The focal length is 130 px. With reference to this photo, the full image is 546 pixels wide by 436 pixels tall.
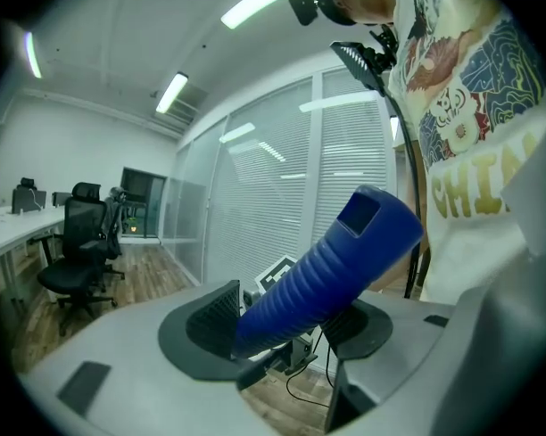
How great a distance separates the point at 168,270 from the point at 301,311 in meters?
2.68

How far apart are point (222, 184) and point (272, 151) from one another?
700mm

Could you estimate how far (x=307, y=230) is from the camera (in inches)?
33.00

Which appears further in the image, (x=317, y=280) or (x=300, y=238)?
(x=300, y=238)

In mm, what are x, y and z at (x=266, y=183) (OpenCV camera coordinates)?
(-55, -285, 1075)

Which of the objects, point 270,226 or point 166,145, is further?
point 166,145

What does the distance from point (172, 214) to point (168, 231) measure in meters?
0.49

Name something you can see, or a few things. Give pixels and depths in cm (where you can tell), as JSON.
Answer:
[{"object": "ribbed blue mop handle", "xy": [330, 272], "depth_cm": 6.0}, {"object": "black office chair", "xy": [77, 254]}]

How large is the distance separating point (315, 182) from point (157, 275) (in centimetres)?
250.0

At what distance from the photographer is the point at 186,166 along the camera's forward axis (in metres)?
2.25

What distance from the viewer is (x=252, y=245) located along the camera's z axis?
3.641 feet

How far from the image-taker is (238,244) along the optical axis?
121.2 cm

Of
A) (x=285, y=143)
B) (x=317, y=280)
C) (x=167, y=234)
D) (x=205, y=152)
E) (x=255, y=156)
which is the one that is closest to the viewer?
(x=317, y=280)

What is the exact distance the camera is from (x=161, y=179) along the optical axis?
10.227 feet

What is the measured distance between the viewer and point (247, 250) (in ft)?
3.75

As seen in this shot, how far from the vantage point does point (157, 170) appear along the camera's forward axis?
283.7 centimetres

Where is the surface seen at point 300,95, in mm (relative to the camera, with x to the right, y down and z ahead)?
(235, -1090, 930)

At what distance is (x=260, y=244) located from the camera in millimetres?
1065
